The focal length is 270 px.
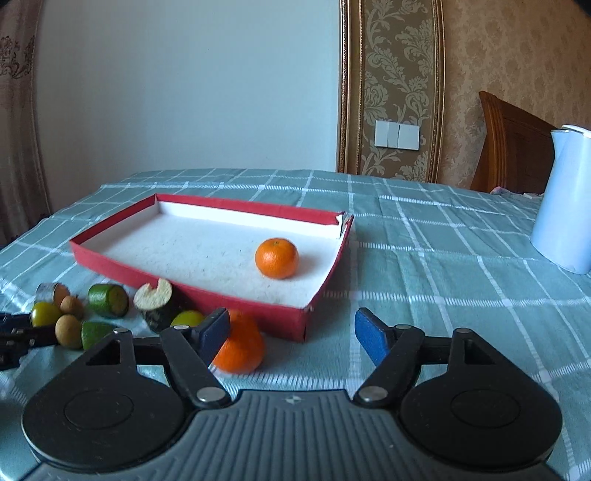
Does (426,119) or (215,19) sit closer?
(215,19)

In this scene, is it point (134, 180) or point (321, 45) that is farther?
point (321, 45)

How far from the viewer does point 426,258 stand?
12.56 inches

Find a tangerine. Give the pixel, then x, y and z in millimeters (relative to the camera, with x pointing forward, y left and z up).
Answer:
[276,258], at (264, 16, -11)

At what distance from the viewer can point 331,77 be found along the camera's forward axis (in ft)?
2.663

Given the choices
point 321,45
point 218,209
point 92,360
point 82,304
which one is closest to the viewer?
point 92,360

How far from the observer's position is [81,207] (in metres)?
0.501

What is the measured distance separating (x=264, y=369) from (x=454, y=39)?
1.257 metres

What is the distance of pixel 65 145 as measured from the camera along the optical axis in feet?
2.572

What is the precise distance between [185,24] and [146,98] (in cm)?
30.6

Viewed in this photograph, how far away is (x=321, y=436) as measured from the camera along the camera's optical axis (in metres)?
0.043

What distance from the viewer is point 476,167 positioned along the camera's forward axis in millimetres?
991

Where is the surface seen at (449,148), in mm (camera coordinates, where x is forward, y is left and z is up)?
(942, -635, 396)

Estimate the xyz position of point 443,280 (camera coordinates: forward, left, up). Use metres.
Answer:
(0.276, -0.169, -0.038)

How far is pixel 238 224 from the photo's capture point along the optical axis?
1.275ft

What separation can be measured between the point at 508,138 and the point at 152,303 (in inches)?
50.95

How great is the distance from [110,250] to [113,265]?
104mm

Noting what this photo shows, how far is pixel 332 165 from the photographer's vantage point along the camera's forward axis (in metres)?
0.958
